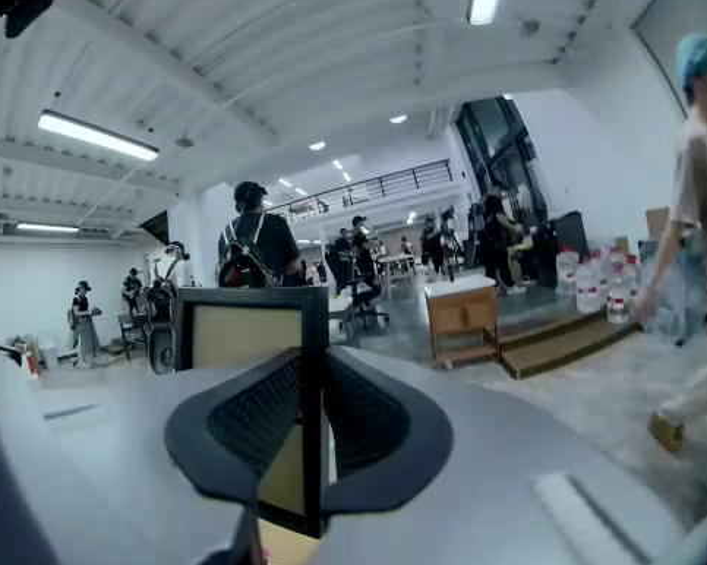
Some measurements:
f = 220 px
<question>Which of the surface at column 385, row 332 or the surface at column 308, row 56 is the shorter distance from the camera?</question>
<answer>The surface at column 308, row 56.</answer>
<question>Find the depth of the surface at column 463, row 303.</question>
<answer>191 cm.</answer>
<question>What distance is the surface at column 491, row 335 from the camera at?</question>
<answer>213 cm.</answer>
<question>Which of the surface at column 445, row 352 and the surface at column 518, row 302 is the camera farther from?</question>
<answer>The surface at column 518, row 302.</answer>
